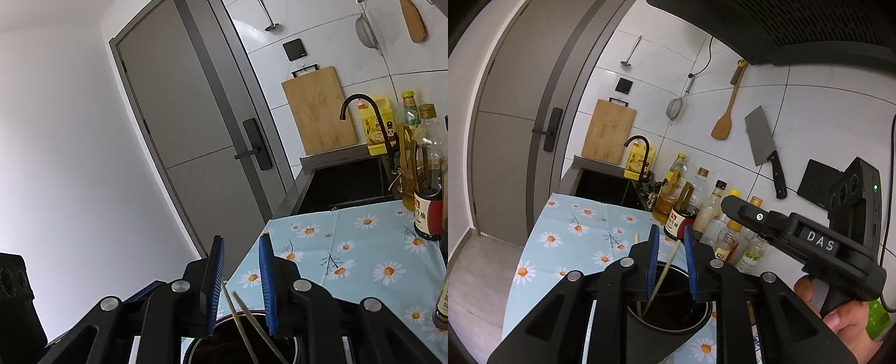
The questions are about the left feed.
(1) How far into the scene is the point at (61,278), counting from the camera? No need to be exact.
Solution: About 99 cm.
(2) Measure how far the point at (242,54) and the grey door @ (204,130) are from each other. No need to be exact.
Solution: About 50 cm.
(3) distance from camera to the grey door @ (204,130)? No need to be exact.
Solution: About 133 cm.
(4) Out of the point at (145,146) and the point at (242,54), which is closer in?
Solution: The point at (242,54).
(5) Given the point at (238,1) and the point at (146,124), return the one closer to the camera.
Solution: The point at (238,1).
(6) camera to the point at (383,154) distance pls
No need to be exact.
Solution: About 80 cm.
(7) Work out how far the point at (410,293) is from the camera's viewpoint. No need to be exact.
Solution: About 25 cm.
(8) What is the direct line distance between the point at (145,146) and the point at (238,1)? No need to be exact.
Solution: About 115 cm.
